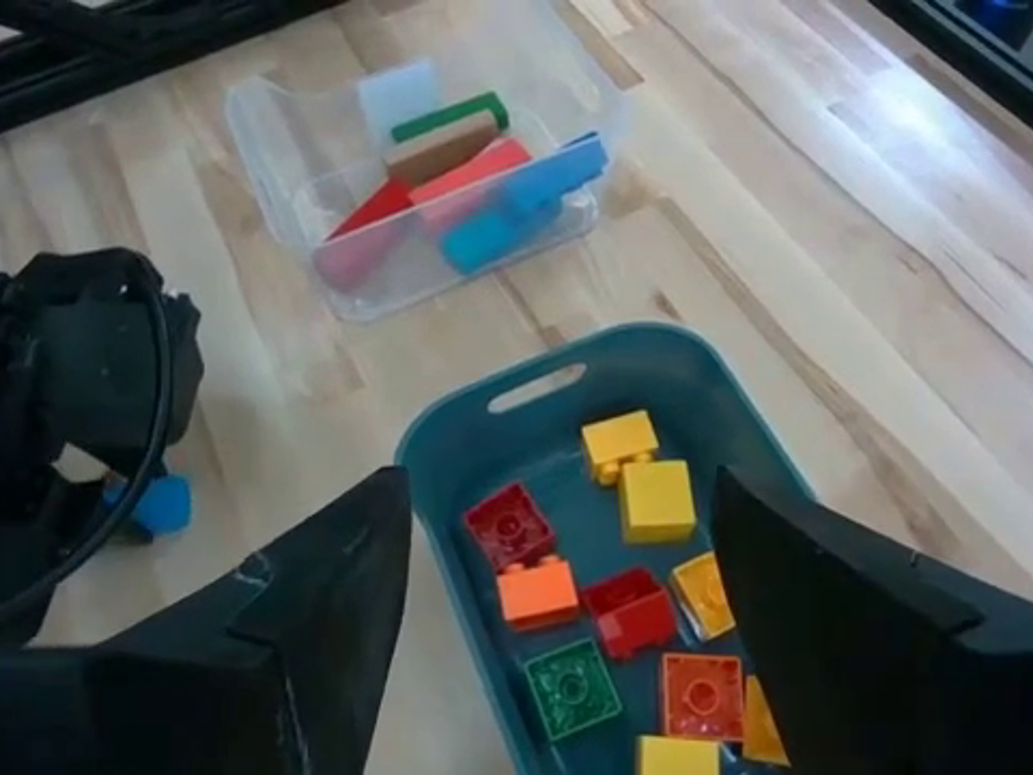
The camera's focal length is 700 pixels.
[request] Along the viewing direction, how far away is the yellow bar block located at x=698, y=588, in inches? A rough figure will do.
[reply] 12 inches
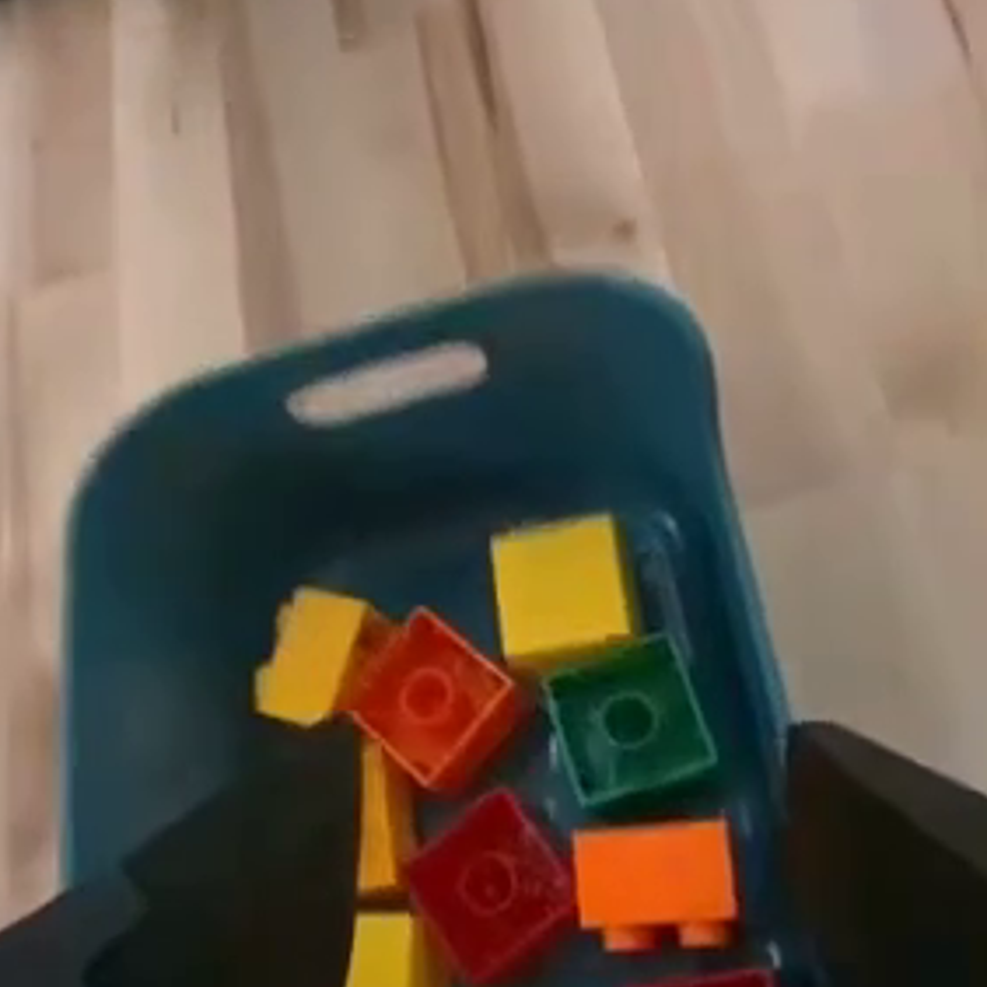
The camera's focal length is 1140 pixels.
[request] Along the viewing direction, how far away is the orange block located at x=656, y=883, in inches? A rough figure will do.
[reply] 9 inches
